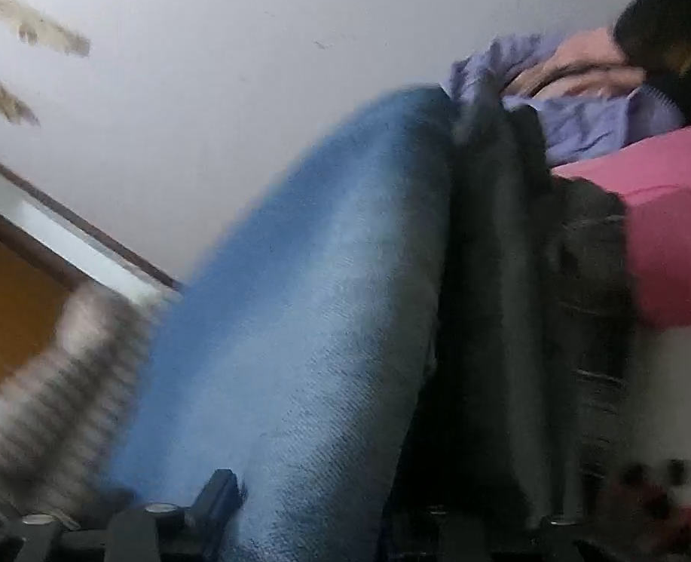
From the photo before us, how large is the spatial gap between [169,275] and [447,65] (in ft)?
4.452

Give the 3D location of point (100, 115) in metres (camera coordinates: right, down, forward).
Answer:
(-0.688, -0.492, 1.451)

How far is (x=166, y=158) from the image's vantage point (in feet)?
4.842

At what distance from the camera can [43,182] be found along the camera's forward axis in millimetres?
1883

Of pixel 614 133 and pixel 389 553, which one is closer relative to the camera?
pixel 389 553

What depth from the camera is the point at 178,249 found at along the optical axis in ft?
5.963

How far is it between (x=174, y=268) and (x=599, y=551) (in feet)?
6.437

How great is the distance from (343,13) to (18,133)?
1350mm

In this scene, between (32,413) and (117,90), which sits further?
(117,90)

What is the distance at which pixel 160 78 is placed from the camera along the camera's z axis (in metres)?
1.261

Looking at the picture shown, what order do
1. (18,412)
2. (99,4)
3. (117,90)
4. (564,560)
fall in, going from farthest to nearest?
(117,90), (99,4), (18,412), (564,560)

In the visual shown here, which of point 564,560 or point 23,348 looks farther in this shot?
point 23,348

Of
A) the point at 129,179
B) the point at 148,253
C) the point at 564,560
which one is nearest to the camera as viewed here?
the point at 564,560

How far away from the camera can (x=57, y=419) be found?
256 millimetres

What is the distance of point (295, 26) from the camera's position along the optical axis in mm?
1022

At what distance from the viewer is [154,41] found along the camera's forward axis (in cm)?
116.8

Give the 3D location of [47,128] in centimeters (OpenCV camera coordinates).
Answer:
(-94.9, -52.4, 159.2)

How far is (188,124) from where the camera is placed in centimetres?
134.3

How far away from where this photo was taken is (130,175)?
161.4cm

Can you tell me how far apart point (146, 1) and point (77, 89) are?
454mm

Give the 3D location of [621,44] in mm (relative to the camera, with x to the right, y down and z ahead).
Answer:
(298, -262, 513)

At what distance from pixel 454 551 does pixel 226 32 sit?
1.190 metres
